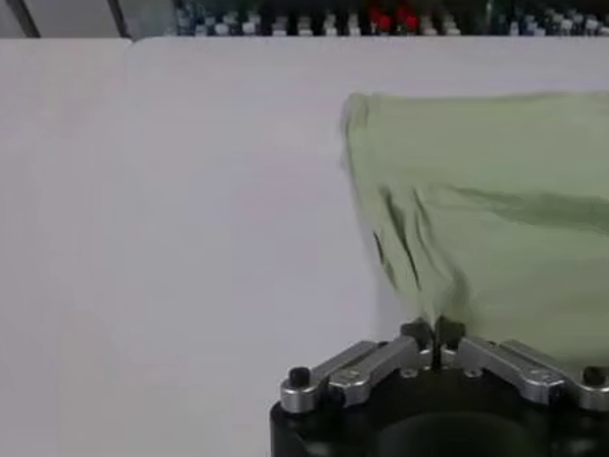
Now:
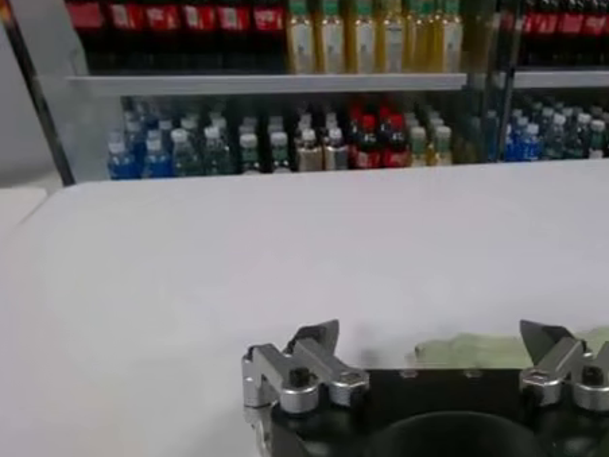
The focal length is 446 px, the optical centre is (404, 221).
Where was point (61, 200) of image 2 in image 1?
[141, 45]
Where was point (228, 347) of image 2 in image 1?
[236, 115]
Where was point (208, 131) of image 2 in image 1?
[245, 26]
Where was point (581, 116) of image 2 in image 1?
[589, 23]
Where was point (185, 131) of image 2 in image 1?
[226, 26]
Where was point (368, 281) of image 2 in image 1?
[323, 93]
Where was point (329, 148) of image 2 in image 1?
hidden
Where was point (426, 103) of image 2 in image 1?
[443, 9]
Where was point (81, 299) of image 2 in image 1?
[158, 92]
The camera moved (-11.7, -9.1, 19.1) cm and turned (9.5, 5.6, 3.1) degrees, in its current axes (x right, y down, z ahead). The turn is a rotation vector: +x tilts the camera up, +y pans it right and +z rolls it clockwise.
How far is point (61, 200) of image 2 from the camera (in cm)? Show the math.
Same point in image 1: (141, 45)
Lens distortion: small
Without the rotation = (141, 45) rotated by (-9.5, -5.6, -3.1) degrees = (86, 133)
Parallax in y = 133 - 200 = -67 px
Pixels from centre = 133 - 221 = -88 px
Depth = (focal length * move down - pixels from centre * move ahead) / parallax = (446 * (-9.1) - (-88) * 19.1) / (-67) = (-4058.6 - (-1680.8)) / (-67) = -2377.8 / (-67) = 35.5 cm
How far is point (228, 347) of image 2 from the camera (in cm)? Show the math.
Same point in image 1: (236, 115)
Lens distortion: small
Without the rotation = (236, 115) rotated by (-9.5, -5.6, -3.1) degrees = (185, 199)
Parallax in y = 199 - 347 = -148 px
Pixels from centre = 199 - 221 = -22 px
Depth = (focal length * move down - pixels from centre * move ahead) / parallax = (446 * (-9.1) - (-22) * 19.1) / (-148) = (-4058.6 - (-420.2)) / (-148) = -3638.4 / (-148) = 24.6 cm
